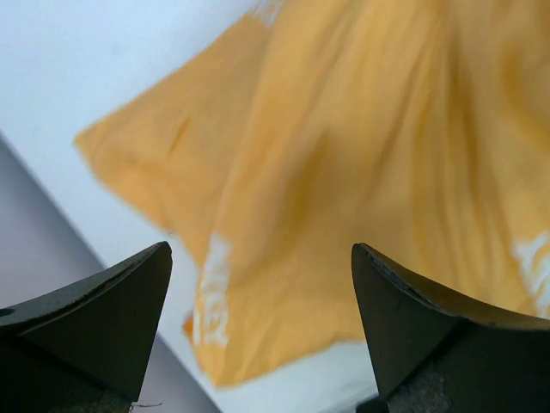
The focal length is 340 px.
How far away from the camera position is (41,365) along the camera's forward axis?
0.223 feet

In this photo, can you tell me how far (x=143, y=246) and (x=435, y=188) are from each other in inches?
13.26

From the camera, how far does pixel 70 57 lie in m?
0.380

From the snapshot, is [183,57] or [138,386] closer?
[138,386]

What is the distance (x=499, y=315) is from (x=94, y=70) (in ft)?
1.431

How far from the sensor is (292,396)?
1.455ft

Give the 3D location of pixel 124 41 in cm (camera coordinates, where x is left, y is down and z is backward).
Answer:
(16.3, -18.5, -36.6)

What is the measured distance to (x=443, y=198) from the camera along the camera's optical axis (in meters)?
0.305

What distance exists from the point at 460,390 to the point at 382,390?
0.051 metres

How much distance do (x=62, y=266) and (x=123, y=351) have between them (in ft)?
1.295

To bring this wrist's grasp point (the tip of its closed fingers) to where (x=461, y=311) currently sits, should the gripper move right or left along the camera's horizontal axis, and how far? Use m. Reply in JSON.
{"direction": "right", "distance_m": 0.047}

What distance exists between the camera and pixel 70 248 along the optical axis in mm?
440

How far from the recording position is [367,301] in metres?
0.127

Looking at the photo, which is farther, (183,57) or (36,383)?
(183,57)

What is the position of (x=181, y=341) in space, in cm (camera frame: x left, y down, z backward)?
(12.3, 17.5, -45.1)

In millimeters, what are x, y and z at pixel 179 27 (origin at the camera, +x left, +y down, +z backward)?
(99, -193, -354)

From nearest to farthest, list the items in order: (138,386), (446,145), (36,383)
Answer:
(36,383) → (138,386) → (446,145)

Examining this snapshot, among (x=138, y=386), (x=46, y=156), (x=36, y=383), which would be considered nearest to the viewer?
(x=36, y=383)

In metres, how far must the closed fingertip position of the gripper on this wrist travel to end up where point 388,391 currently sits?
0.072

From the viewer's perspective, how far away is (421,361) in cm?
8.1

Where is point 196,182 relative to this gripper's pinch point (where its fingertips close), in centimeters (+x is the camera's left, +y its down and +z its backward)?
(7.4, -4.5, -19.8)

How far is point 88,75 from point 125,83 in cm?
4.5

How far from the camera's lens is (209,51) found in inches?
13.58

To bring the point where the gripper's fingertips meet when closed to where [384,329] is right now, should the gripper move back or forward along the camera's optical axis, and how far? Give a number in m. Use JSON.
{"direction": "back", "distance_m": 0.042}

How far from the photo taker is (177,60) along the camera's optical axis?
362 millimetres

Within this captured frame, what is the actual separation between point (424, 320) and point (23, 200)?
499mm

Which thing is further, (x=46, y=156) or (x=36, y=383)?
(x=46, y=156)
